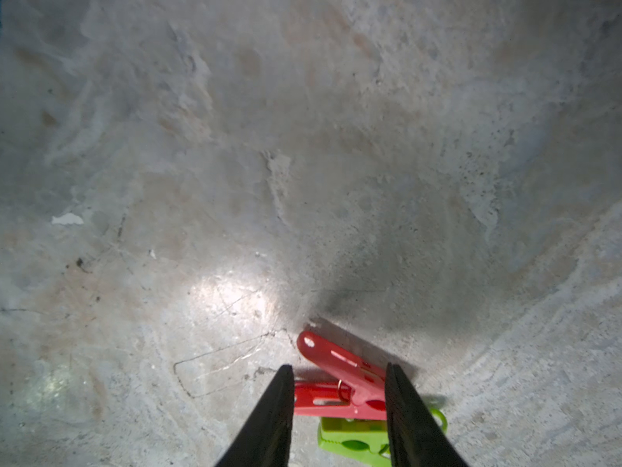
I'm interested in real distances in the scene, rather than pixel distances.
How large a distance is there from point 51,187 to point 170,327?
2.52 inches

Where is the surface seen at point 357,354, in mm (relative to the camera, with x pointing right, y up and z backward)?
(21, -50, -115)

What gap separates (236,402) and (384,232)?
0.325 feet

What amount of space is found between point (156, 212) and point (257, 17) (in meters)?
0.072

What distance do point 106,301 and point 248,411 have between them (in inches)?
2.98

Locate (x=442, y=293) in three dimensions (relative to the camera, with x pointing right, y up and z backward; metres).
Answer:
(0.055, -0.023, -0.106)

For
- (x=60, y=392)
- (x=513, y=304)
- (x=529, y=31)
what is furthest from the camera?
(x=60, y=392)

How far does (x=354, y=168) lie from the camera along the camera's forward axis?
9.5 cm

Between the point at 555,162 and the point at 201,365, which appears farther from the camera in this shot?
the point at 201,365

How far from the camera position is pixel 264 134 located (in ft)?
0.306

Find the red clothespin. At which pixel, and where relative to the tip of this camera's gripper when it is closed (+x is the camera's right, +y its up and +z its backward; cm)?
(337,401), offset (0.3, -1.7, -1.6)

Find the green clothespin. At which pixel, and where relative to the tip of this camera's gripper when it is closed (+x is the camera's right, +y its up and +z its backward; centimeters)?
[350, 441], offset (1.0, -3.7, -2.1)

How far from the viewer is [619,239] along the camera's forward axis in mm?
96

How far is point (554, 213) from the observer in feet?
0.311

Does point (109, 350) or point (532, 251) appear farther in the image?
point (109, 350)

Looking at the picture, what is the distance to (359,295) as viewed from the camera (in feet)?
0.353

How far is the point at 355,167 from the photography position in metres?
0.094

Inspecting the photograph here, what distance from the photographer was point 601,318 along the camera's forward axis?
10.5 cm

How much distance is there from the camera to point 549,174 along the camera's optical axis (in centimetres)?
9.1
